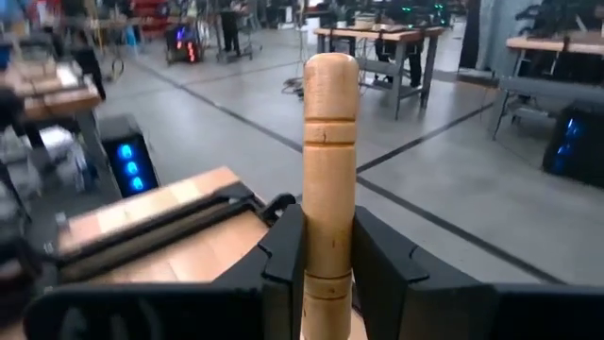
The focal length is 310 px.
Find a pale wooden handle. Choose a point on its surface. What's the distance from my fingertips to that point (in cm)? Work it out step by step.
Where the fingertips would meet: pixel (330, 221), depth ≈ 10.9 cm
Pale wooden handle: pixel (332, 67), depth ≈ 9.3 cm
Ahead = object depth − fingertip depth = 9.3 − 10.9 = -1.6 cm
Right of the fingertips ≈ -0.1 cm
Down from the fingertips ≈ -4.9 cm
Straight-line distance = √(ahead² + right² + down²) = √((-1.6)² + (-0.1)² + (-4.9)²) = 5.2 cm
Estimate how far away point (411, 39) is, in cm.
284.0
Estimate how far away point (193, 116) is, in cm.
354.6
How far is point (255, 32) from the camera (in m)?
6.955
